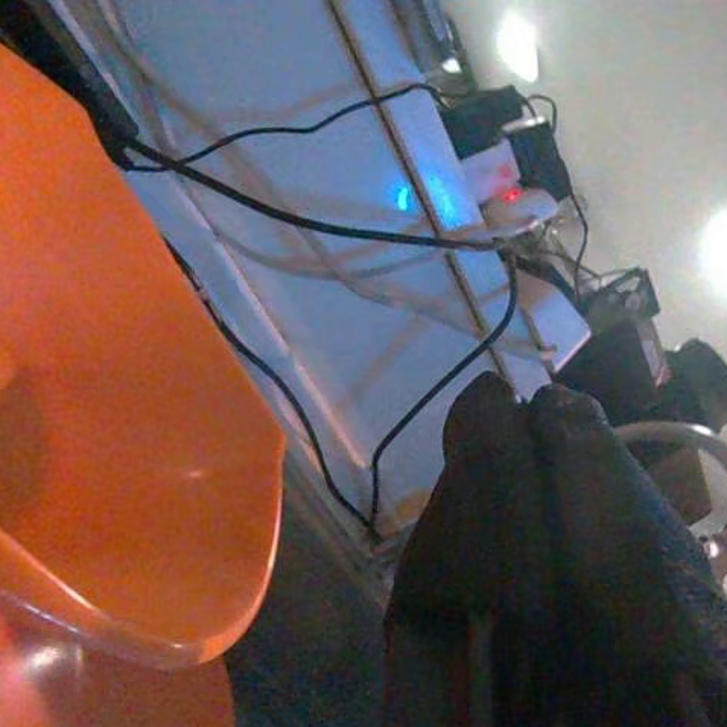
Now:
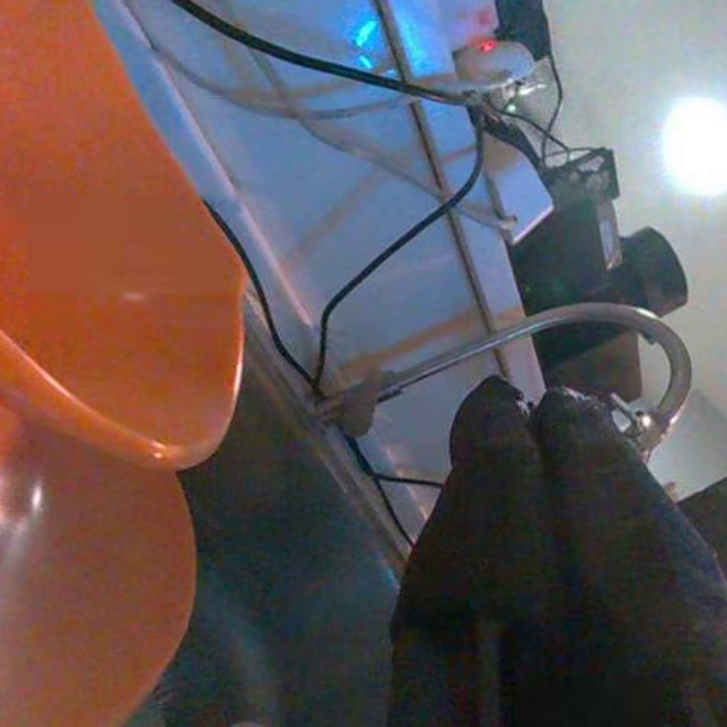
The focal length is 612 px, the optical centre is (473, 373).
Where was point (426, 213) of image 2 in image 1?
[467, 352]
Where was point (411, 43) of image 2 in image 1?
[441, 202]
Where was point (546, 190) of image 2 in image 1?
[582, 318]
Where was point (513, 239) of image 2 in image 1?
[555, 368]
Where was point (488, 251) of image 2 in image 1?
[532, 381]
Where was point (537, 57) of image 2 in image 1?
[559, 198]
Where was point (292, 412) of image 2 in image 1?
[348, 559]
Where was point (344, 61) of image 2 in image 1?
[380, 226]
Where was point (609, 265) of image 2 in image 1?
[657, 380]
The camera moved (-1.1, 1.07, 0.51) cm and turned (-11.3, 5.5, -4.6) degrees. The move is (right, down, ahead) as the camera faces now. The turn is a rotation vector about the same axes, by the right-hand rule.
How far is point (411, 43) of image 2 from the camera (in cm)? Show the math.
Match in image 1: (441, 202)
Lens distortion: small
Without the rotation = (441, 202) rotated by (11.3, -5.5, 4.6) degrees = (397, 55)
Disparity in x = 397 - 411 = -14 px
Pixels from centre = 397 - 473 = -76 px
Depth = (focal length * move right - pixels from centre * move ahead) / disparity = (612 * (-1.1) - (-76) * 0.51) / (-14) = (-673.2 - (-38.76)) / (-14) = -634.44 / (-14) = 45.3 cm
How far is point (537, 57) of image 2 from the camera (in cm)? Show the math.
Match in image 1: (559, 198)
Lens distortion: small
Without the rotation = (559, 198) rotated by (11.3, -5.5, 4.6) degrees = (524, 66)
Disparity in x = 524 - 537 = -13 px
Pixels from centre = 524 - 473 = 51 px
Depth = (focal length * move right - pixels from centre * move ahead) / disparity = (612 * (-1.1) - 51 * 0.51) / (-13) = (-673.2 - 26.01) / (-13) = -699.21 / (-13) = 53.8 cm
